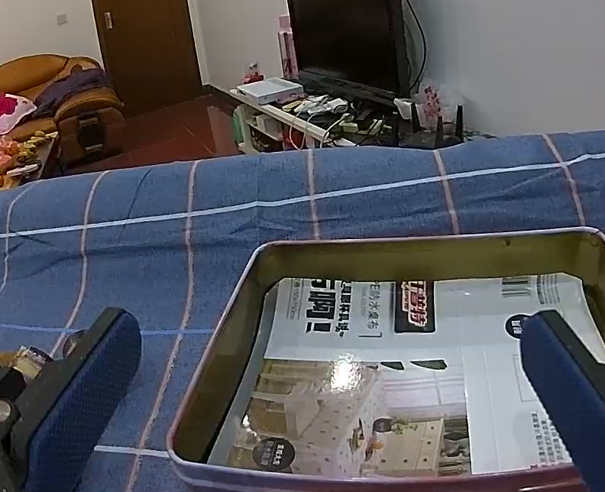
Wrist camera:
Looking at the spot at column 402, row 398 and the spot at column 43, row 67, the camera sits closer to the spot at column 402, row 398.
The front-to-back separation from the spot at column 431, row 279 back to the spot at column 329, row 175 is 5.0 centimeters.
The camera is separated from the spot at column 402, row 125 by 142.1 centimeters.
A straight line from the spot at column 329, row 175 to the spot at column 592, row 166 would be 18.9 centimeters long.
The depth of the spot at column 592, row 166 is 28.2 centimeters.
